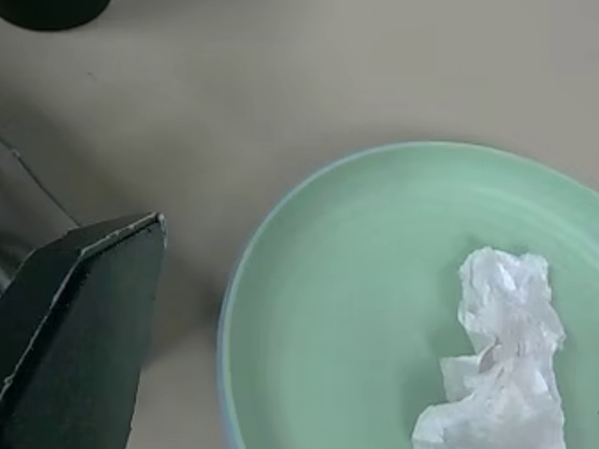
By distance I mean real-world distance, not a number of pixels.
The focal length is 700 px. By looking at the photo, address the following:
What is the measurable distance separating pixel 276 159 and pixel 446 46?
124mm

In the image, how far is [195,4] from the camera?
0.336 m

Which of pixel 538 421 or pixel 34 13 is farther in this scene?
pixel 34 13

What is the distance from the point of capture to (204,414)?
239 millimetres

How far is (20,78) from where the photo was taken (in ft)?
0.958

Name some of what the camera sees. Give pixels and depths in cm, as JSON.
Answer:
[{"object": "crumpled white tissue", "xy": [500, 382], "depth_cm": 24.8}]

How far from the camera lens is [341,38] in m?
0.345

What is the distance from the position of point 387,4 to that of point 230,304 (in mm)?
209

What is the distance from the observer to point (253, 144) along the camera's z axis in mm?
301

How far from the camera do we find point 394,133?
12.68 inches

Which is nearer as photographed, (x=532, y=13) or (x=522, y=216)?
(x=522, y=216)

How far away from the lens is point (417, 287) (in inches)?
10.70

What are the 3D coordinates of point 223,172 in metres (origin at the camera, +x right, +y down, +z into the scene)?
(-0.032, -0.022, 0.291)

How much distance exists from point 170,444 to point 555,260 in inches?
6.60

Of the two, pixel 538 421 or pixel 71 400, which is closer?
pixel 71 400

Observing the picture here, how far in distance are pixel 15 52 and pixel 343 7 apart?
0.162 meters

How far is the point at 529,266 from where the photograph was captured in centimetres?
27.3

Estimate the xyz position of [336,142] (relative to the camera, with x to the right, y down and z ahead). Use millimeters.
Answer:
(17, -37, 312)
